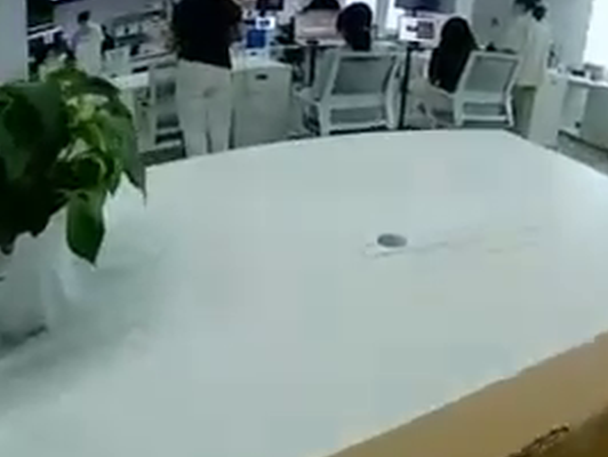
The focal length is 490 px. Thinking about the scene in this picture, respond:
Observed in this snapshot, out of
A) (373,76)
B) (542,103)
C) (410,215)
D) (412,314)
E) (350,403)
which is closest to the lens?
(350,403)

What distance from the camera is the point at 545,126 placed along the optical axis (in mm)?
3800

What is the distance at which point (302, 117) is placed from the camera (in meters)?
3.057

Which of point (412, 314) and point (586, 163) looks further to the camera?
point (586, 163)

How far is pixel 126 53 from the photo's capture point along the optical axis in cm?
486.2

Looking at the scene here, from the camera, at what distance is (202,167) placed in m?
1.021

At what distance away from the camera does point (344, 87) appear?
270.1 cm

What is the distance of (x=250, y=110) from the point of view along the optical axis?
306.0 centimetres

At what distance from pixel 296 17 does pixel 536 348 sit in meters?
3.262

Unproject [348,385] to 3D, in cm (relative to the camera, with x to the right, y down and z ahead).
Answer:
(3.8, 13.7, 40.7)

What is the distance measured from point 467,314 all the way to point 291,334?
0.191 metres

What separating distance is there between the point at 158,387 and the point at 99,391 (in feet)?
0.214

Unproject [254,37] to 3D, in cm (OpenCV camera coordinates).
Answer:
(-65.2, -215.5, 514.0)

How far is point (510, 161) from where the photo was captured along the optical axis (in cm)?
103.3

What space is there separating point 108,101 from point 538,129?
3904mm

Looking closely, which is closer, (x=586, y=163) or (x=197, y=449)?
(x=197, y=449)

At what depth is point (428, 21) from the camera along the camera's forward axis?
361.3 centimetres

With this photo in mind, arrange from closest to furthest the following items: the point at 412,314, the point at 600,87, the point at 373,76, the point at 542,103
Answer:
the point at 412,314 → the point at 373,76 → the point at 542,103 → the point at 600,87

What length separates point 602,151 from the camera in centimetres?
411.7

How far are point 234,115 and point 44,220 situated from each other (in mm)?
2648

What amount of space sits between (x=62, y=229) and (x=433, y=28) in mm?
3736

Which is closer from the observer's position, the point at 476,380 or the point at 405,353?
the point at 476,380

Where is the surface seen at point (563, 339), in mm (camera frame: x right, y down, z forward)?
(272, 110, 445)
